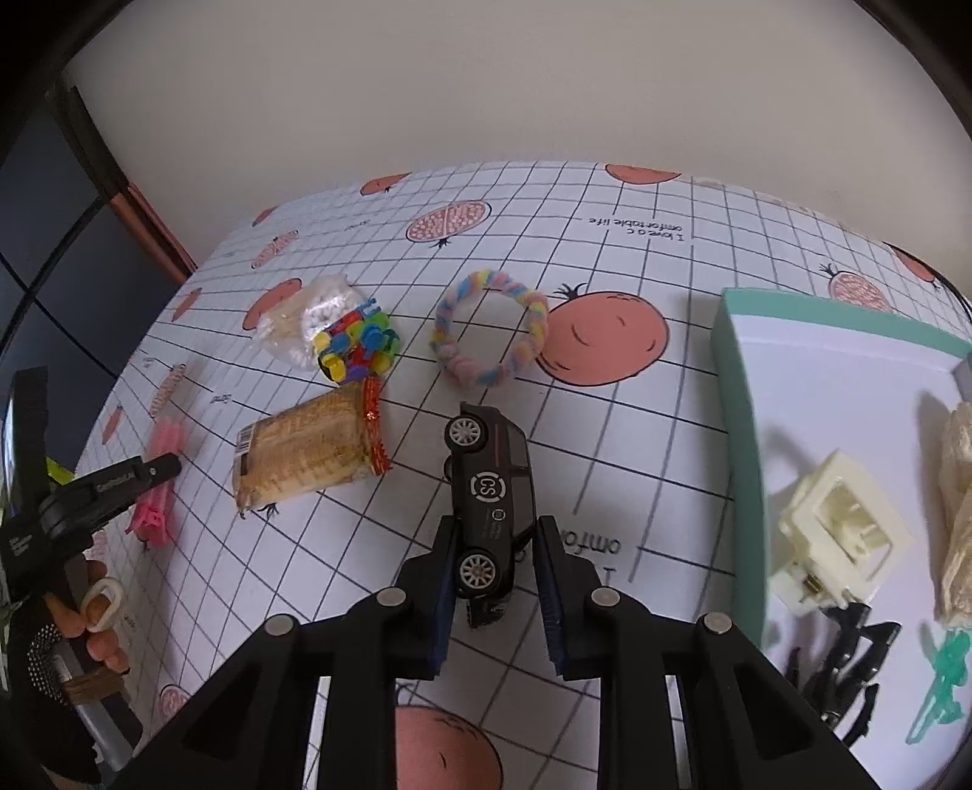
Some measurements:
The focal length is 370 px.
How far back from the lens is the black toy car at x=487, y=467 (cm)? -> 11.7 cm
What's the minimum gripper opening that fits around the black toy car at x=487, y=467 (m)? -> 0.025 m
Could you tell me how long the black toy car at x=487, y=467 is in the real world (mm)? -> 68 mm
